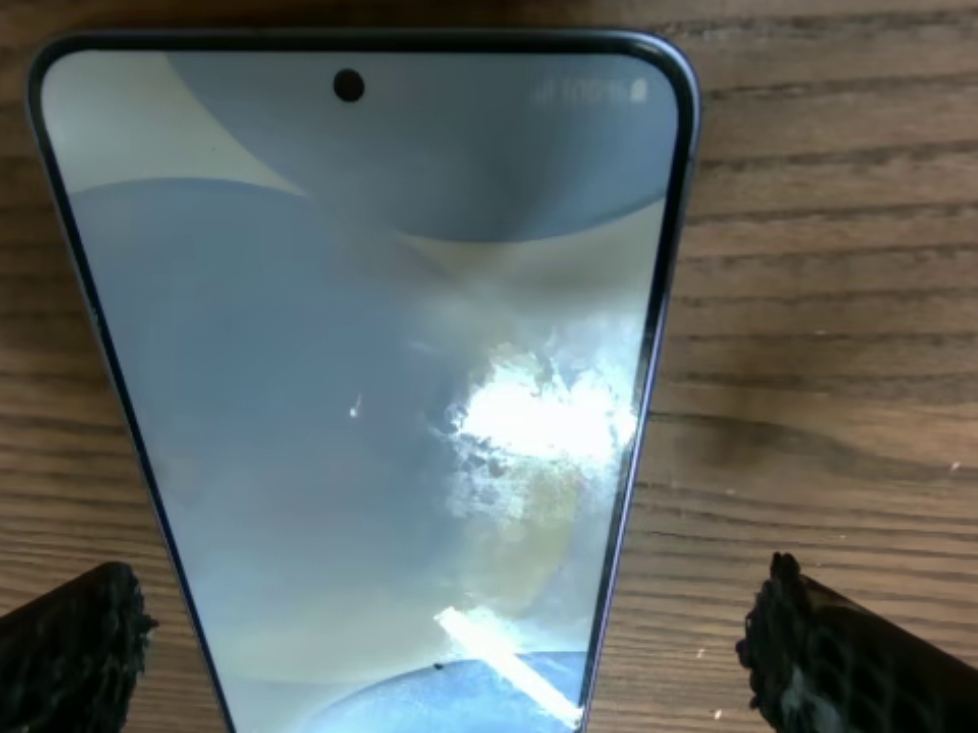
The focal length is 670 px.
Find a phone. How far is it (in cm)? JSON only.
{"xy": [447, 652], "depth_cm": 12.3}
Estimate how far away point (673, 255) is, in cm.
8.0
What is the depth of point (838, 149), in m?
0.08
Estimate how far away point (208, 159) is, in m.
0.08
